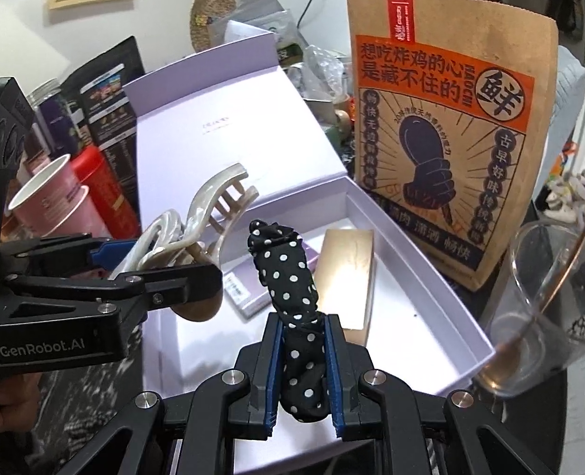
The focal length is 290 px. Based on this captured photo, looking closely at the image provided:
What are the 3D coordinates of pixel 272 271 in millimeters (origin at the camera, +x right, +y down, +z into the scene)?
(-9, 15, 126)

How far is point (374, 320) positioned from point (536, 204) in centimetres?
27.6

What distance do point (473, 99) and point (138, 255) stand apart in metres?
0.23

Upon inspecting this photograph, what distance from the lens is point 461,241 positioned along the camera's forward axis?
209mm

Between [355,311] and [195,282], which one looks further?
[355,311]

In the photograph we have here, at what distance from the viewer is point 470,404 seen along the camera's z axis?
0.189ft

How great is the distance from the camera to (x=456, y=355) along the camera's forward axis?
6.76 inches

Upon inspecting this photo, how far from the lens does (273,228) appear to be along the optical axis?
0.445 ft

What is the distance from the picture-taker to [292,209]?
0.967 feet

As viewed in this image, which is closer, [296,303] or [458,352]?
[296,303]

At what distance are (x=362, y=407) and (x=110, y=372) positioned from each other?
0.934ft

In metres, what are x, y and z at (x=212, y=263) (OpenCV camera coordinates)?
(-0.040, 0.013, 0.141)

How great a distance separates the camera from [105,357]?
7.5cm

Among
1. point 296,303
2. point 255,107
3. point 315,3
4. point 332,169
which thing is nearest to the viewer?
point 296,303

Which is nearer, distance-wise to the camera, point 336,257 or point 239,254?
point 336,257

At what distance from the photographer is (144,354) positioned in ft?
0.59

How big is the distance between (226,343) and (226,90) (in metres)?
0.32

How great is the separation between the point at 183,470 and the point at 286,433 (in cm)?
16.1

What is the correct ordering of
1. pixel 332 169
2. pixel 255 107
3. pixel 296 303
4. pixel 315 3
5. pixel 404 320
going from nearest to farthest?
pixel 296 303 < pixel 404 320 < pixel 332 169 < pixel 255 107 < pixel 315 3

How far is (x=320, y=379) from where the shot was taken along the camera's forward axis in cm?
9.7

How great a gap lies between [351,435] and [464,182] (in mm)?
185

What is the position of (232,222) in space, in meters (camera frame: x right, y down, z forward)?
(-0.036, -0.009, 0.168)

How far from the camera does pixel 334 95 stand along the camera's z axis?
1.307ft
